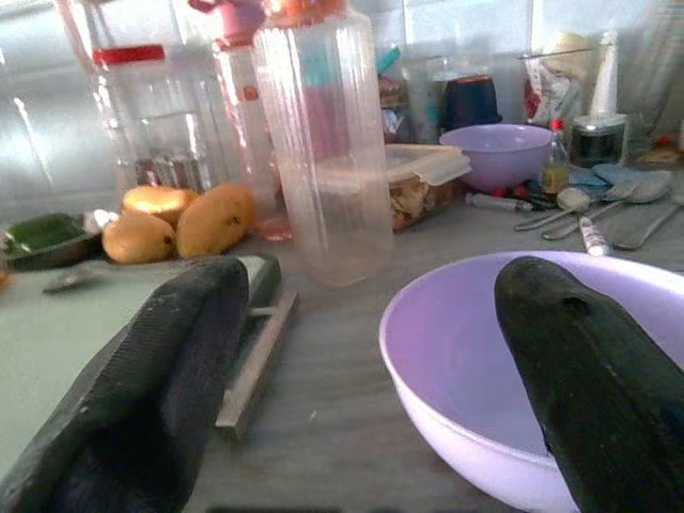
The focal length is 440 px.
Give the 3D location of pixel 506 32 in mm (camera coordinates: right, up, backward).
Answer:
(234, 322, -623)

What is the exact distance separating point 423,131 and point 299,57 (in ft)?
1.322

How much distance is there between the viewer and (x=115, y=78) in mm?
640

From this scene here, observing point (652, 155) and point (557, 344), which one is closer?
point (557, 344)

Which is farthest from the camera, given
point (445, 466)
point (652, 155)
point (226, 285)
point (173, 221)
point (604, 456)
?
point (652, 155)

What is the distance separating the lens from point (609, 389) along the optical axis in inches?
2.39

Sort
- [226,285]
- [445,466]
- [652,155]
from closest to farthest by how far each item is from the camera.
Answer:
[226,285] < [445,466] < [652,155]

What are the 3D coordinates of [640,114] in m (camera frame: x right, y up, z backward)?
(0.411, 0.194, -0.596)

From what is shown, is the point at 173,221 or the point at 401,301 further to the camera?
the point at 173,221

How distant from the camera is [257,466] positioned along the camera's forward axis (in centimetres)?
19.9

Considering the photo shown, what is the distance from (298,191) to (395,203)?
142 millimetres

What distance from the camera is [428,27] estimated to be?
62.6cm

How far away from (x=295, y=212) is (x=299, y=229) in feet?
0.048

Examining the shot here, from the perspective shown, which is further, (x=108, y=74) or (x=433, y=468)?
(x=108, y=74)

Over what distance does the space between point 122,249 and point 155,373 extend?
426 millimetres

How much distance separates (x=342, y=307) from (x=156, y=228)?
0.231 meters

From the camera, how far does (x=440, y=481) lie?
179 millimetres

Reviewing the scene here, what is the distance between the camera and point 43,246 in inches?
19.52

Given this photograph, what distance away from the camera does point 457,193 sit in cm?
53.3

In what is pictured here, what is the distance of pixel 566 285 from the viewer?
0.080 meters

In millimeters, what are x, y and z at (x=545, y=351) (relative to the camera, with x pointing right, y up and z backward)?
(36, -17, -77)

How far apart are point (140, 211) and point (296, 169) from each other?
284 mm

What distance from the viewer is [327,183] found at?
32.7 centimetres
